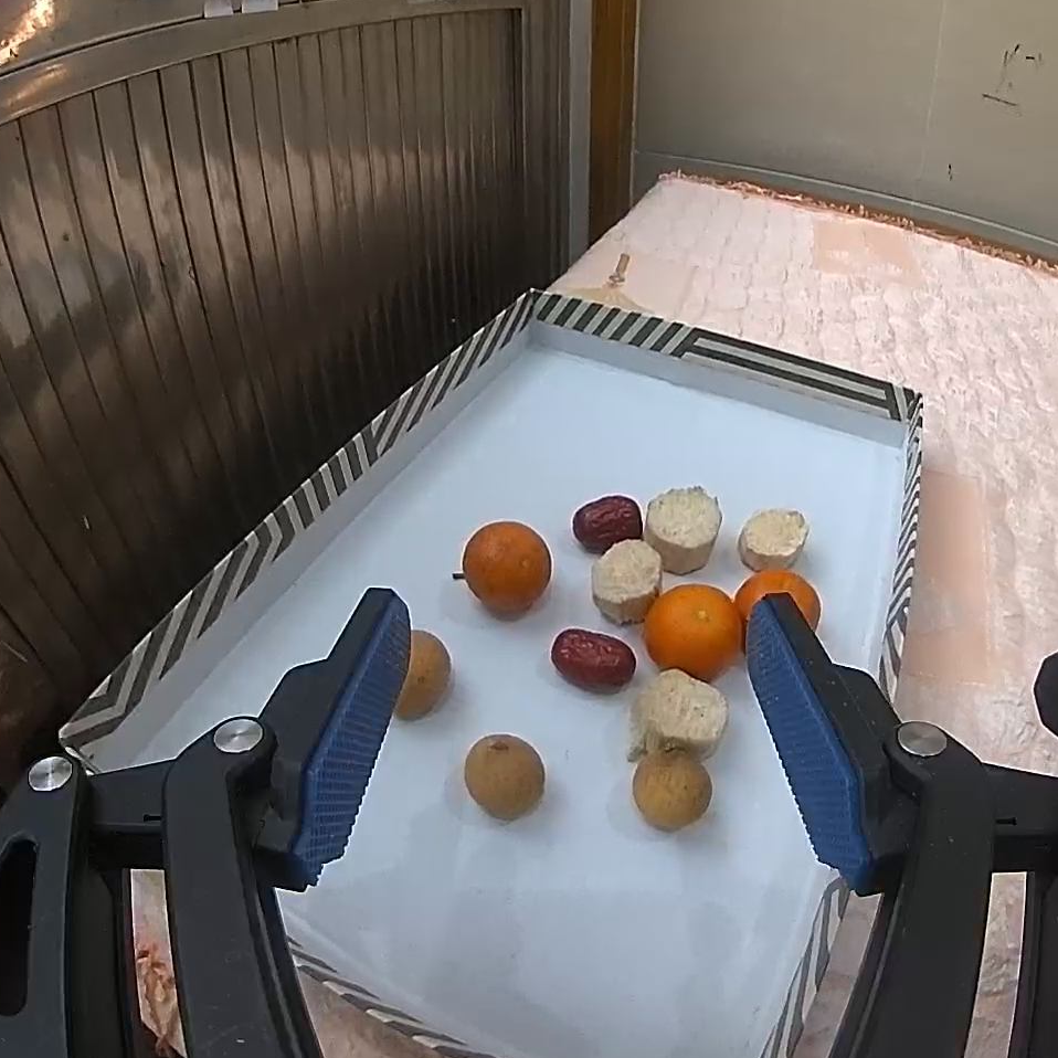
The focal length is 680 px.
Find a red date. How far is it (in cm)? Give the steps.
Pixel: (593, 660)
Opposite edges: (552, 651), (634, 672)
Apparent size = sqrt((634 - 552)^2 + (672 - 651)^2) = 85 px
True size: about 2.8 cm
Distance from the camera = focal length * true size / apparent size = 680 * 2.8 / 85 = 22.4 cm
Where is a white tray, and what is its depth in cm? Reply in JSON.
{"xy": [624, 970], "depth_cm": 14.7}
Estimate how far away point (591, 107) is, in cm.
73.0
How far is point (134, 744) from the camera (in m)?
0.181
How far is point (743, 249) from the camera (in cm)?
53.6
